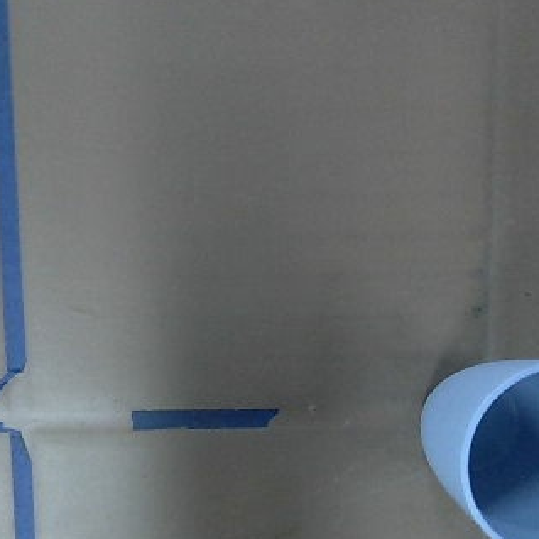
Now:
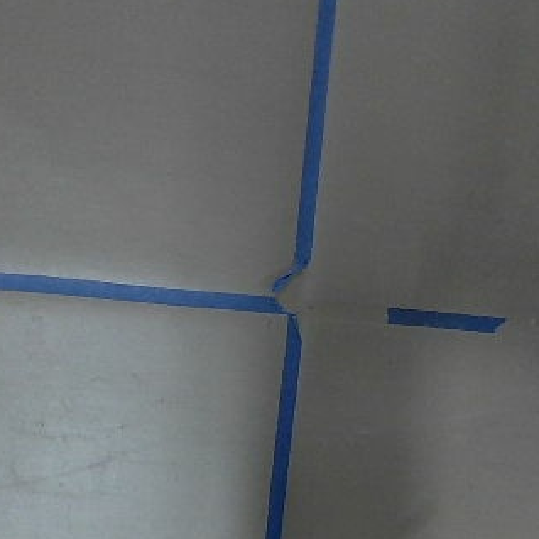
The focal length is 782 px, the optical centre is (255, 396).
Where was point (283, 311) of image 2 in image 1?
[2, 428]
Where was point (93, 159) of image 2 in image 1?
out of view
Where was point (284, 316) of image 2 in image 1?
[5, 434]
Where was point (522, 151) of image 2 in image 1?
[268, 206]
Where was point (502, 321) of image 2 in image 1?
[275, 413]
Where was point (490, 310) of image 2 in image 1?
[258, 401]
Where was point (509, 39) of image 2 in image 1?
[230, 75]
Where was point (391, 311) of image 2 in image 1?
[135, 415]
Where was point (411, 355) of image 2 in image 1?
[169, 465]
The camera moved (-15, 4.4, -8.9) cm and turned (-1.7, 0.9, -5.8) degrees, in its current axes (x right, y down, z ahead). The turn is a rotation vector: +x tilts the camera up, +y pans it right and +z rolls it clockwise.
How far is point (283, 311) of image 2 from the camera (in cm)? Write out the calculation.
Same point in image 1: (2, 428)
Lens distortion: small
With the camera's turn undone = (2, 428) rotated by (1.7, -0.9, 5.8) degrees = (-12, 378)
Shift in x = -12 - 283 = -295 px
Pixels from centre = -12 - 255 = -267 px
Depth = (focal length · move right - pixels from centre · move ahead) / shift = (782 · (-15) - (-267) · (-8.9)) / (-295) = (-11730 - 2376.3) / (-295) = -14106.3 / (-295) = 47.8 cm
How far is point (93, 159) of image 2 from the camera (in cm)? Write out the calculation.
Same point in image 1: out of view, so can't triangulate
Depth ≈ 45.8 cm
